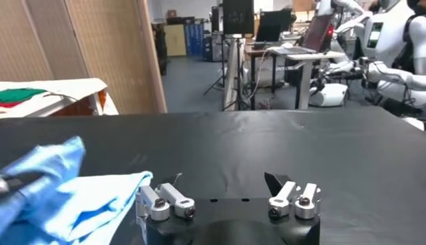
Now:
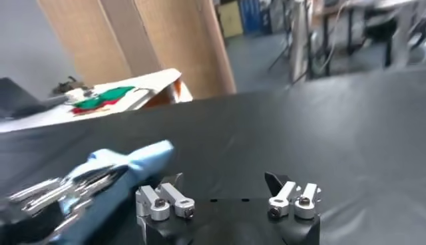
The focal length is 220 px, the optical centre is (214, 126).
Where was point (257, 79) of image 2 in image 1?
[192, 101]
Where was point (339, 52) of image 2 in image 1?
[264, 88]
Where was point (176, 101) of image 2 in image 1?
[99, 113]
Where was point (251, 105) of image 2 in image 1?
[163, 127]
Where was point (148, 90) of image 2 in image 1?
[62, 96]
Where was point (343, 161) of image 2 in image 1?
[224, 186]
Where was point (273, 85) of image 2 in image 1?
[206, 109]
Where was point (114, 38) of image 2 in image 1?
[33, 32]
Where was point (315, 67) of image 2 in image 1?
[243, 98]
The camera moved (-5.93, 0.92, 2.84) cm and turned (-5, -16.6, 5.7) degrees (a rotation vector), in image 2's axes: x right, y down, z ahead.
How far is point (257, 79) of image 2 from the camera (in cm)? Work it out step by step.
Same point in image 1: (192, 101)
Lens distortion: small
With the camera's turn undone = (192, 101) rotated by (5, 16.6, -5.7) degrees = (253, 80)
Shift in x = 253 − 257 = -4 px, too small to triangulate
Depth by eye ≈ 322.1 cm
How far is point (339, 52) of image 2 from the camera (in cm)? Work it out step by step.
Same point in image 1: (264, 88)
Lens distortion: small
With the camera's turn undone = (264, 88) rotated by (5, 16.6, -5.7) degrees = (334, 53)
Shift in x = 334 − 339 = -5 px, too small to triangulate
Depth by eye ≈ 314.1 cm
